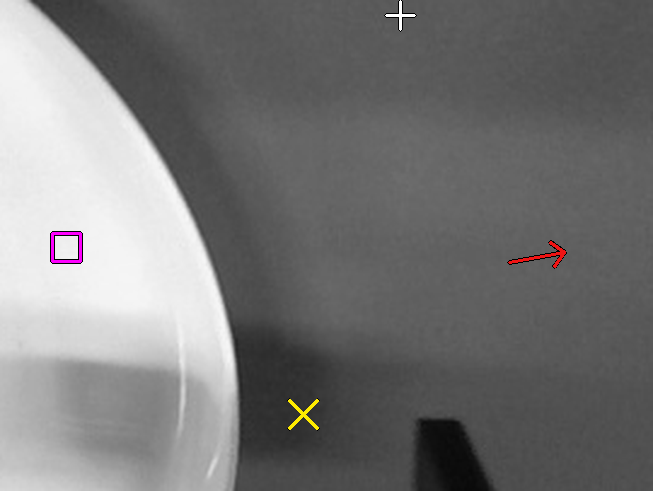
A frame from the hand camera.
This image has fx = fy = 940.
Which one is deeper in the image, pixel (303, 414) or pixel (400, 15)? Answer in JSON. {"answer": "pixel (303, 414)"}
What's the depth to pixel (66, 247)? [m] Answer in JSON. {"answer_m": 0.162}
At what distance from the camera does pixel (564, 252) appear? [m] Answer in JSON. {"answer_m": 0.161}
